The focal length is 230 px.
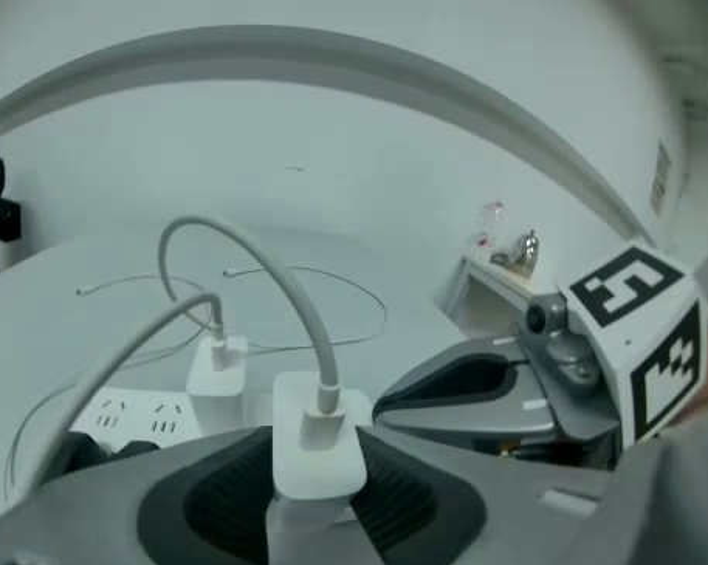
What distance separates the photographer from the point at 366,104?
864mm

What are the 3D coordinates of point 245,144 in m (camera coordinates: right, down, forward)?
(-0.415, -0.582, 0.837)

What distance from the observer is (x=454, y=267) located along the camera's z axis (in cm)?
120.7

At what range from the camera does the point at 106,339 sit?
17.0 centimetres

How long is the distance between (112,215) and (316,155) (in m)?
1.038

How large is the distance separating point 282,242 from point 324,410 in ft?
2.171

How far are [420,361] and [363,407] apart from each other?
15.5cm

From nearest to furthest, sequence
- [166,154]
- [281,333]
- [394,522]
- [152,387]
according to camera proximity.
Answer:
1. [394,522]
2. [152,387]
3. [281,333]
4. [166,154]

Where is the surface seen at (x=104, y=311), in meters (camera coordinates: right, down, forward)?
(-0.339, 0.028, 0.209)

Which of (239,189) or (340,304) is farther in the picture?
(239,189)

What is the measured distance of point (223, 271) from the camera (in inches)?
15.12

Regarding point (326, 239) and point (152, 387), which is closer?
point (152, 387)

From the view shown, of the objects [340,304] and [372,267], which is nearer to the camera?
[340,304]

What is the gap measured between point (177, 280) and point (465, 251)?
4.015ft

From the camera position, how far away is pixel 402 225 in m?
1.082

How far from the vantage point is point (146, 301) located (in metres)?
0.260

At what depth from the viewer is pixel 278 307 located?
33.2 cm

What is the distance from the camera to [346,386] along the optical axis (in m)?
0.224

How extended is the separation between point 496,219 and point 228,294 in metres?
1.231

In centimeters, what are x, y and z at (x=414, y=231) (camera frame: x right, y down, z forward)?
(28.2, -23.9, 110.2)

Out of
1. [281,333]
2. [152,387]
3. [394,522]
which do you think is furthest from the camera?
[281,333]

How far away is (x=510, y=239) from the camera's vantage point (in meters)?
1.202

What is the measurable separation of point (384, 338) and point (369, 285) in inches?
7.28
